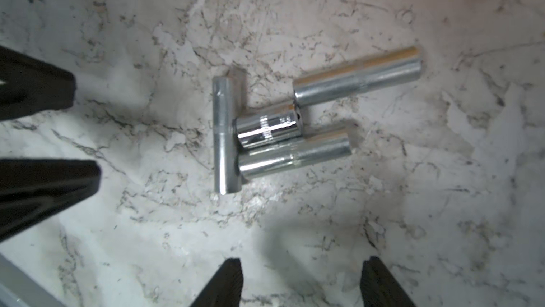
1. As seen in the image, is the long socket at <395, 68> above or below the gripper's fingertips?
above
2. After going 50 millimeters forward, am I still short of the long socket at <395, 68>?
no
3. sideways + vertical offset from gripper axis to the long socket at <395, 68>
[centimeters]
right by 3.4 and up by 6.9
